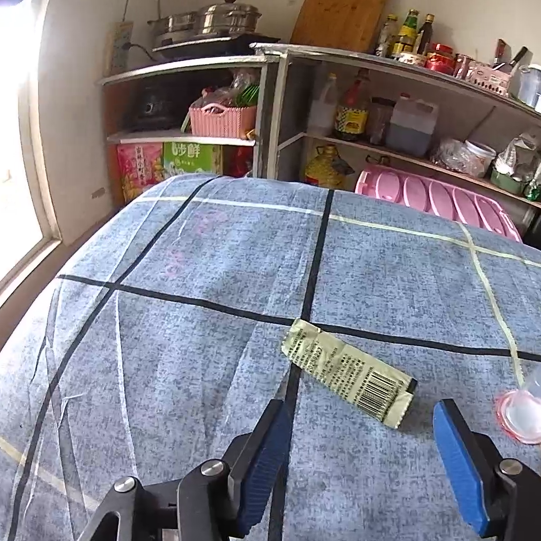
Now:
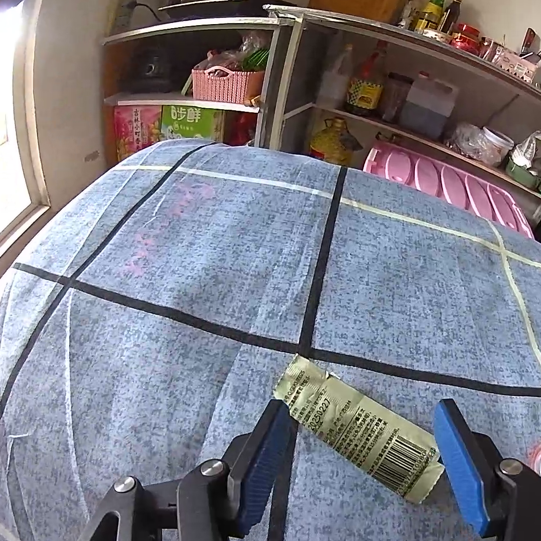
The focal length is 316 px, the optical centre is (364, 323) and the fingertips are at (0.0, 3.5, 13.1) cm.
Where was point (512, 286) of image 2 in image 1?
[479, 273]
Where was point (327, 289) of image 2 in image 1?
[321, 282]
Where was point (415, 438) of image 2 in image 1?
[386, 373]
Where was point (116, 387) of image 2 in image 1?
[160, 355]
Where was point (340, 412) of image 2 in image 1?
[330, 357]
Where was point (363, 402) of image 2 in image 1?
[346, 348]
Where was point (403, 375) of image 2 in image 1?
[381, 339]
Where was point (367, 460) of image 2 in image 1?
[351, 392]
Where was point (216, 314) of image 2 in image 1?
[237, 302]
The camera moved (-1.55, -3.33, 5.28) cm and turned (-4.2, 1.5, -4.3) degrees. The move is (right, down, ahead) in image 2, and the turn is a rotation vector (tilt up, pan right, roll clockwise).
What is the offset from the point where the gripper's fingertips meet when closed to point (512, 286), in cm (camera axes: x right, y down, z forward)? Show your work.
Match in image 1: (479, 273)
Lens distortion: too large to triangulate
Depth by eye ≈ 26.2 cm
Right of the camera ≈ 13.4 cm
Down from the camera ≈ -3.4 cm
Offset = (right, down, depth) − fingertips = (13.4, -3.4, 26.2) − (0.0, 3.5, 13.1) = (13.4, -6.9, 13.1) cm
Between the fingers? no
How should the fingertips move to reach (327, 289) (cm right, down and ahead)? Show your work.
Match in image 1: (321, 282)
Lens distortion: small
Without the rotation = (321, 282) rotated by (4.2, -1.5, 4.3) degrees = (316, 254)
Parallax in y = 254 − 289 = -35 px
Pixels from centre = 254 − 323 = -69 px
Depth = (focal length × move down − pixels from centre × move ahead) / parallax = (316 × (-3.33) − (-69) × 5.28) / (-35) = (-1052.28 − (-364.32)) / (-35) = -687.96 / (-35) = 19.7 cm
Right of the camera = (x − centre x) × depth / focal length = (327 − 364) × 19.7 / 316 = -2.3 cm
Down from the camera = (y − centre y) × depth / focal length = (289 − 323) × 19.7 / 316 = -2.1 cm
Offset = (right, down, depth) − fingertips = (-2.3, -2.1, 19.7) − (0.0, 3.5, 13.1) = (-2.3, -5.6, 6.6) cm
Between the fingers? no
